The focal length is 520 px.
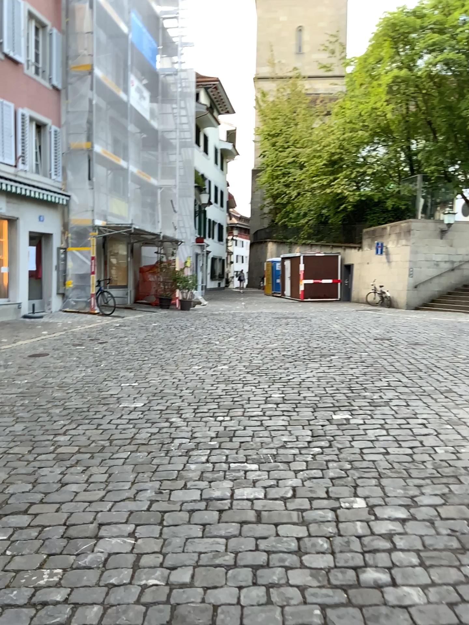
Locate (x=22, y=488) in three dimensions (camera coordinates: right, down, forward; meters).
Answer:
(-1.27, 1.06, 3.08)

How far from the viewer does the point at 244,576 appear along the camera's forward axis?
216cm

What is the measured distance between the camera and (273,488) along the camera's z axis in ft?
9.75

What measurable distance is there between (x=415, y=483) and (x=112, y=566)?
5.64 feet

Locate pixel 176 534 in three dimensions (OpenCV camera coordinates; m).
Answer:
(-0.29, 1.08, 2.49)

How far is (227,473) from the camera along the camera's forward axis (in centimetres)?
319

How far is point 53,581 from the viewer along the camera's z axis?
7.11 ft

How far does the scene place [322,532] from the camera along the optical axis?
248 cm

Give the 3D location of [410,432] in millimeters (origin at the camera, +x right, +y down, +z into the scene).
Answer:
(1303, 906, 3869)

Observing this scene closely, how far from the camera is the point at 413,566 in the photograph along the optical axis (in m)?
2.19

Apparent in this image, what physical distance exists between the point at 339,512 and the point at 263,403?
7.16ft

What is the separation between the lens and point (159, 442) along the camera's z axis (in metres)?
3.80

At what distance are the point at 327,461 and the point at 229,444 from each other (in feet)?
2.40

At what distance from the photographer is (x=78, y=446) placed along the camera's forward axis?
3.74 metres

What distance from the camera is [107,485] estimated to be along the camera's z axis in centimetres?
306
